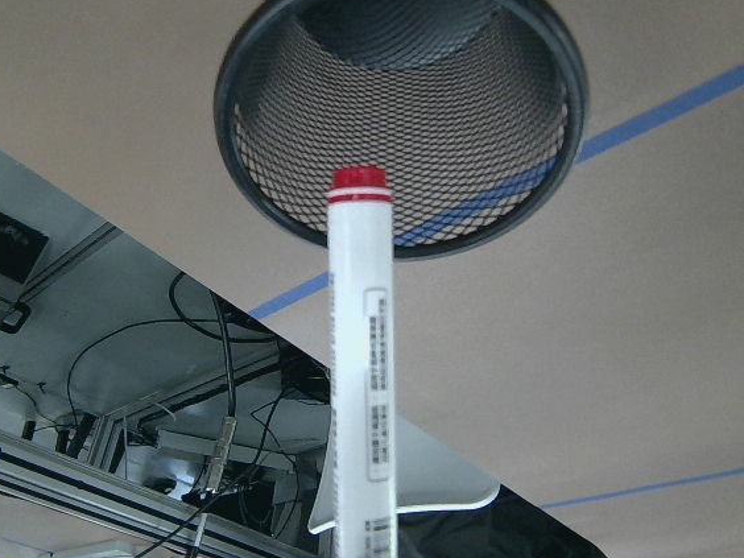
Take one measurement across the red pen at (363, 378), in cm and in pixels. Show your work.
Real span ~ 1.3 cm
Edges: (331, 379), (393, 378)
Apparent span = sqrt((393 - 331)**2 + (379 - 378)**2) = 62 px
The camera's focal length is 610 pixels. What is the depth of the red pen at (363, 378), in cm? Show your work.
Depth = focal length * real span / apparent span = 610 * 1.3 / 62 = 12.8 cm
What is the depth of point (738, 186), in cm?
29.1
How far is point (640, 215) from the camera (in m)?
0.310
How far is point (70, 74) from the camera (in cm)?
27.2
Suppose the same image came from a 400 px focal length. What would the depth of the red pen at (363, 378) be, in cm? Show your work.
Depth = focal length * real span / apparent span = 400 * 1.3 / 62 = 8.4 cm
